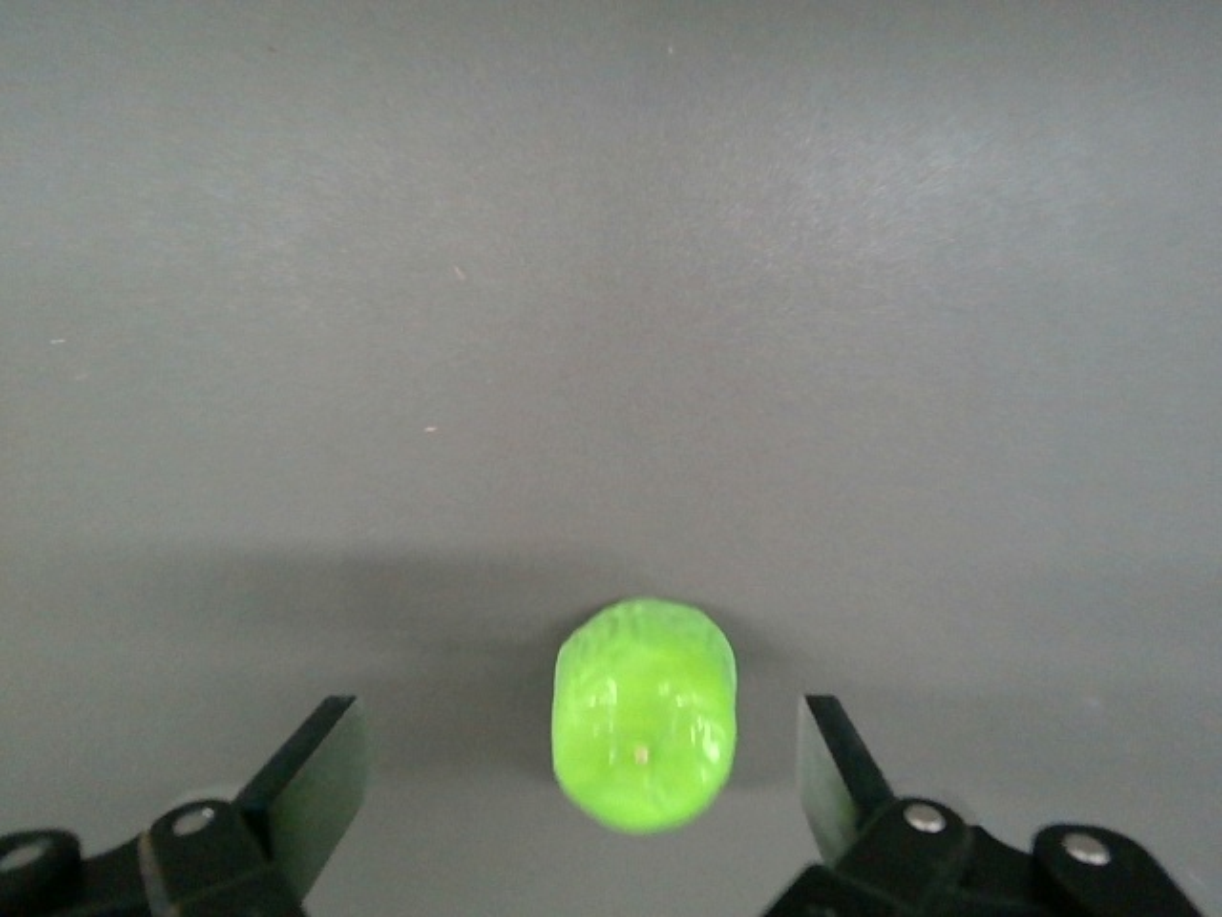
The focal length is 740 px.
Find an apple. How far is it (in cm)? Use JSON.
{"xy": [644, 713], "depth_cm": 24.1}
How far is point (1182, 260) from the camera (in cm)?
28.1
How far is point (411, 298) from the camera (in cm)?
29.5
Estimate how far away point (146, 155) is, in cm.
29.5
